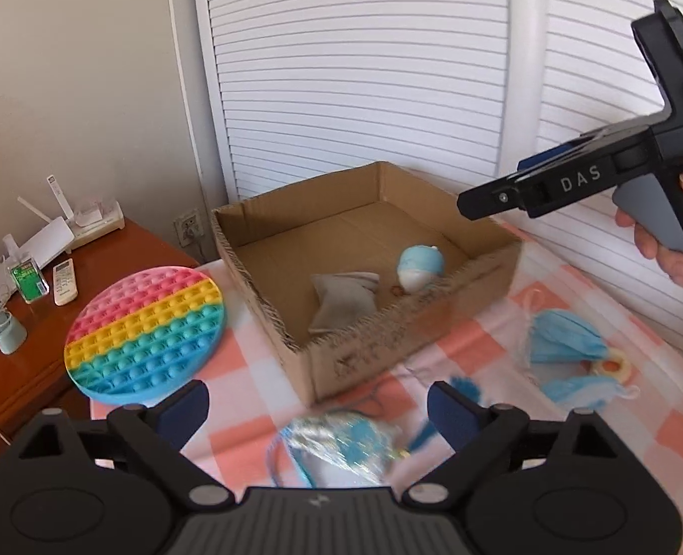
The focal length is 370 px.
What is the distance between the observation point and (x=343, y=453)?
0.803ft

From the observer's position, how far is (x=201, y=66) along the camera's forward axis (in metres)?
0.800

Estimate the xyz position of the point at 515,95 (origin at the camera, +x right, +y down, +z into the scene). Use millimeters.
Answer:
(235, -245, 420)

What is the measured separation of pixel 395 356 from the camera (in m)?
0.314

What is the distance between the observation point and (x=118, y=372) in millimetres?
304

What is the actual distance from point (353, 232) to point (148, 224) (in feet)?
2.181

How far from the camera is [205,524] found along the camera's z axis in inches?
1.89

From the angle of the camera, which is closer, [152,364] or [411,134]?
[152,364]

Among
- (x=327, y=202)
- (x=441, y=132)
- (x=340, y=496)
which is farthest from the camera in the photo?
(x=441, y=132)

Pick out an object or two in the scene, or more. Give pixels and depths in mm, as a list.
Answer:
- glittery blue pouch [338, 444]: 248 mm
- checked cloth [473, 341]: 342 mm

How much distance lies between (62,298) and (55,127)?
419mm

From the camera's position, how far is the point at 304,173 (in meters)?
0.807

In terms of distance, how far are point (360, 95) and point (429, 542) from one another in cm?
67.9

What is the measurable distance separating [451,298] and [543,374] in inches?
4.65

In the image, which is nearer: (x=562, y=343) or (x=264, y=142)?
(x=562, y=343)

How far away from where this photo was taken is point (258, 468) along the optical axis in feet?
0.823

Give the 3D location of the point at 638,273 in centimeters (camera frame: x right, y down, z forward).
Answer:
(43.4, -1.2, 41.9)

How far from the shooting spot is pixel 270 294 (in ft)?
1.255
